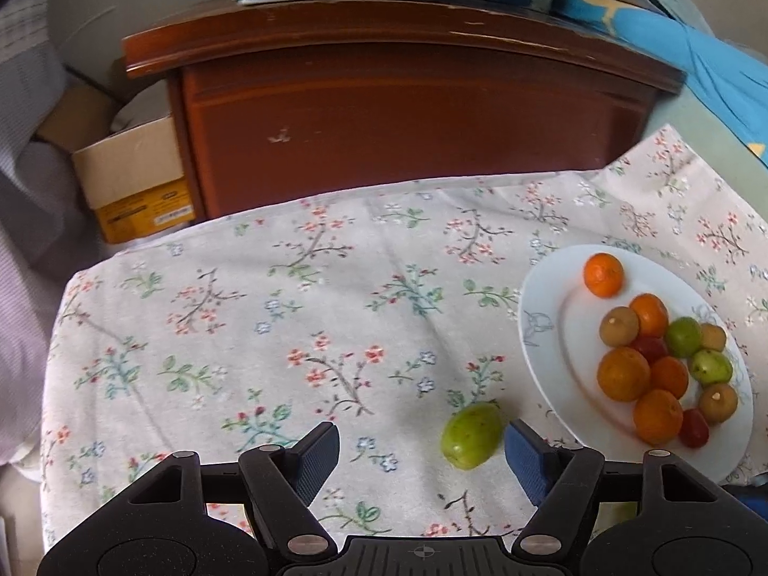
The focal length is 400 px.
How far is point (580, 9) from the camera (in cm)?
37.1
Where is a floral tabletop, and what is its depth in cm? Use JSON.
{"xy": [211, 339], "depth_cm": 21.7}
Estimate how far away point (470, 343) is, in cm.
24.1
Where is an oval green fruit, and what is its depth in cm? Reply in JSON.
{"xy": [470, 435], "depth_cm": 18.3}
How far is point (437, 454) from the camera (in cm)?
19.5
